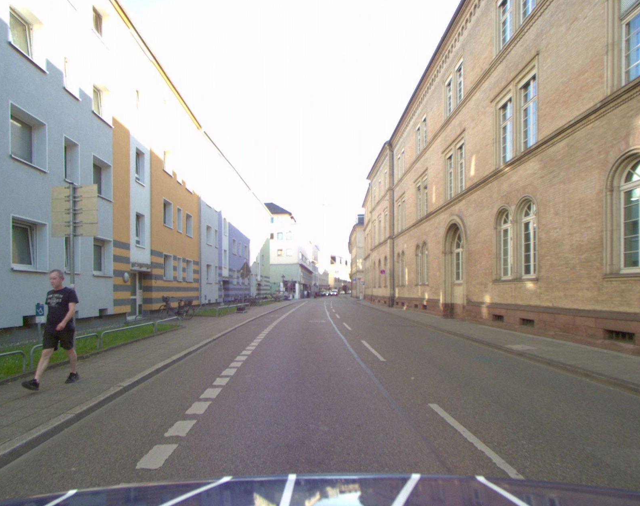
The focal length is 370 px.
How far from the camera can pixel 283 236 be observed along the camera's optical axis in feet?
219

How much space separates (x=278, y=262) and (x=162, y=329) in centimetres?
5340

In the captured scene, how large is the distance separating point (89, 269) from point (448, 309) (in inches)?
656

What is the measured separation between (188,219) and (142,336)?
12.7 m

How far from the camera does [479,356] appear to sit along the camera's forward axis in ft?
31.3

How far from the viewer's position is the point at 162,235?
17723 mm

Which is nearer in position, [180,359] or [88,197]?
[88,197]

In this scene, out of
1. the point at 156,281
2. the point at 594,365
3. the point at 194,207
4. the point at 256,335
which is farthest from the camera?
the point at 194,207

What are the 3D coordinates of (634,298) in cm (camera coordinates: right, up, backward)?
(682, -104, -851)

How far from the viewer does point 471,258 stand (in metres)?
16.7

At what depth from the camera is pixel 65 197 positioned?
6.75m

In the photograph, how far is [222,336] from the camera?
477 inches

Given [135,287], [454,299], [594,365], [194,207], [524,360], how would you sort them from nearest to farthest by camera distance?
[594,365] → [524,360] → [135,287] → [454,299] → [194,207]

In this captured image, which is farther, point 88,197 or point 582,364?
point 582,364

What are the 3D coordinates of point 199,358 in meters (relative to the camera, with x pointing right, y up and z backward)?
(-3.02, -2.62, -8.60)

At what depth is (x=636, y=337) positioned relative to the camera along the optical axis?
8.21 m

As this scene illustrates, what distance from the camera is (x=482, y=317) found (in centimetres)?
1533

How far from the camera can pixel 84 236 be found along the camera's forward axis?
6.77 meters

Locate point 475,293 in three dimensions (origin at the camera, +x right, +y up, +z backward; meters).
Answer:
(6.60, -1.80, -16.25)

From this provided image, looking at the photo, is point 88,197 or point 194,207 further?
point 194,207

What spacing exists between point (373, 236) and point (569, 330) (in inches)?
1211

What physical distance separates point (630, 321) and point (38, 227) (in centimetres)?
1461

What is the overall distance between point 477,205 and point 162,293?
1495 centimetres
